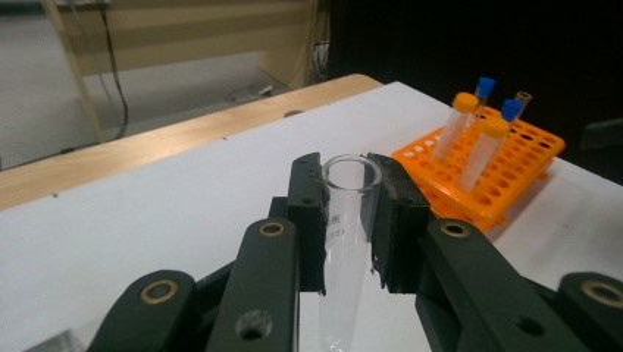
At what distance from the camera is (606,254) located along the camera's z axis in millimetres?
341

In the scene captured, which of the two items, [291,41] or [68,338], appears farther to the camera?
[291,41]

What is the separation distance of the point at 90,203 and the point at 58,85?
2064 mm

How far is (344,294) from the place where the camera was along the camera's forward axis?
10.1cm

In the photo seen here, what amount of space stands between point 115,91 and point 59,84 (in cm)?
83.8

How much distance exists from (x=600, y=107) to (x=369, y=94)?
714 mm

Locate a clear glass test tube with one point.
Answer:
(346,242)

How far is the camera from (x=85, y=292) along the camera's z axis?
255mm

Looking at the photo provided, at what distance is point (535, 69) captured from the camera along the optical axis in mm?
947

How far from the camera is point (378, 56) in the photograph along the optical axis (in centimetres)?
143.9

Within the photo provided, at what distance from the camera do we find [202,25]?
56.44 inches

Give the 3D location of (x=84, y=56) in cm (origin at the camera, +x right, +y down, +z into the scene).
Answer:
(-88.7, -46.8, 124.1)

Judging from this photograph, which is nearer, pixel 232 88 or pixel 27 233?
pixel 27 233

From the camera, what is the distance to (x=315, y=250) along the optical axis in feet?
0.269

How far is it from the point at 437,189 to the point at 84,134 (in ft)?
5.594

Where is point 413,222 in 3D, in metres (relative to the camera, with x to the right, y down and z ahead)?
(0.025, 0.011, 0.077)

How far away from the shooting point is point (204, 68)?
2.147 metres

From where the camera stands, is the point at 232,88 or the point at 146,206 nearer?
the point at 146,206
